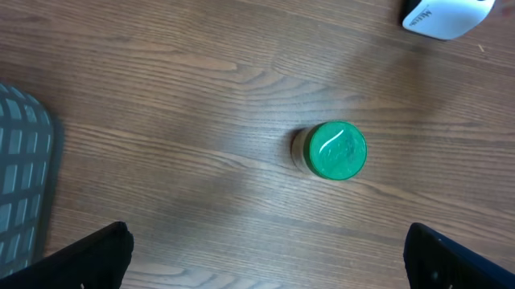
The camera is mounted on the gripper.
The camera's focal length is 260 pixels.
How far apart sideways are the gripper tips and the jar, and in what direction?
right: 3 inches

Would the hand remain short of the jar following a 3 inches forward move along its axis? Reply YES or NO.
YES

